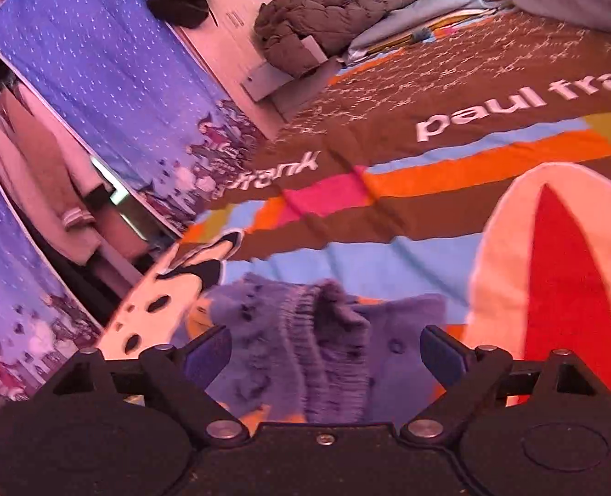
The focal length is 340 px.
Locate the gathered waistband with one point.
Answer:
(322, 335)

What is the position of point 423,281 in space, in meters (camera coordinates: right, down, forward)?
(0.084, 0.024, 0.234)

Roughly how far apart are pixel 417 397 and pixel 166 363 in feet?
0.441

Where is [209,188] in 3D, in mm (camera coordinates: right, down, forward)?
(-333, -205, 1154)

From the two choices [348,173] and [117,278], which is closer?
[348,173]

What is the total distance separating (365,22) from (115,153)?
1.069 meters

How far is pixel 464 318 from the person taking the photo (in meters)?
0.192

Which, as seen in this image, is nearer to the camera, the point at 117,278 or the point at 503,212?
the point at 503,212

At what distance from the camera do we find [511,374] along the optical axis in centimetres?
7.3

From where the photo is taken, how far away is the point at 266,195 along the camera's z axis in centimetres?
56.7

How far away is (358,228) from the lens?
33.3 centimetres

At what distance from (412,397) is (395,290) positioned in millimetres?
95

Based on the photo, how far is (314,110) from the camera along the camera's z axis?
2.795 feet

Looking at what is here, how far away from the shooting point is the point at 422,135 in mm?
414

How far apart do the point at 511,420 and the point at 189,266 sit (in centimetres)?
49.1

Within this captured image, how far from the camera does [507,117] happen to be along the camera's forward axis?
32.7cm

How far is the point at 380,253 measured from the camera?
28.5 cm

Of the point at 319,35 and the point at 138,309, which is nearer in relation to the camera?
the point at 138,309
